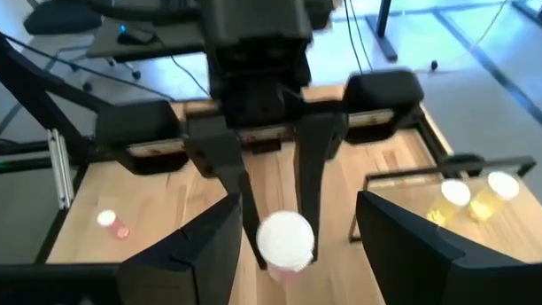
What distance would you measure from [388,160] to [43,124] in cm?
66.3

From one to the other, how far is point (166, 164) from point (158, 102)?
42 millimetres

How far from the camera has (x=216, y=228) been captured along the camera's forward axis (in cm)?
7.4

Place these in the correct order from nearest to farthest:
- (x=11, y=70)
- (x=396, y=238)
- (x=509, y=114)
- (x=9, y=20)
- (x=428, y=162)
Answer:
(x=396, y=238) < (x=11, y=70) < (x=428, y=162) < (x=509, y=114) < (x=9, y=20)

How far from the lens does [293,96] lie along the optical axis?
0.541ft

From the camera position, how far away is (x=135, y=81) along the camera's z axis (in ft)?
7.393

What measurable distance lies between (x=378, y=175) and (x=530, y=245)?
0.171 meters

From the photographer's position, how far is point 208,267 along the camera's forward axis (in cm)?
6.6

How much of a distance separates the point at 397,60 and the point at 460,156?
6.298 feet

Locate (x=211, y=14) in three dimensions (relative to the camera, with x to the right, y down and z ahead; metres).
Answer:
(-0.028, -0.065, 0.136)

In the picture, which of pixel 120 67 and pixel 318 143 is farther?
pixel 120 67

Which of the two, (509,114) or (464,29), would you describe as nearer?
(509,114)

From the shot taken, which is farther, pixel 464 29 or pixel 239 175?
pixel 464 29

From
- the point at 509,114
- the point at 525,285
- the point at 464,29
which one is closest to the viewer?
the point at 525,285

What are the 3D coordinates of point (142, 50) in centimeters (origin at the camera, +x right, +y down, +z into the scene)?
(-36.6, -29.1, 81.7)

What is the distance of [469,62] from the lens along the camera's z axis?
6.886ft

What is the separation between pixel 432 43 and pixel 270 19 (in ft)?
8.714

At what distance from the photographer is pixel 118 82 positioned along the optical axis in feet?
7.425

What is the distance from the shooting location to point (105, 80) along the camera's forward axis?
2306 mm

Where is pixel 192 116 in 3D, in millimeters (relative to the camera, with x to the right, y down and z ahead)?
(-42, -19, 156)

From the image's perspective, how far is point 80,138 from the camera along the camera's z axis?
0.587 metres

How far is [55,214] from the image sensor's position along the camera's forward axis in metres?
0.608

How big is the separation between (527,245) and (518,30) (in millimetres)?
2895
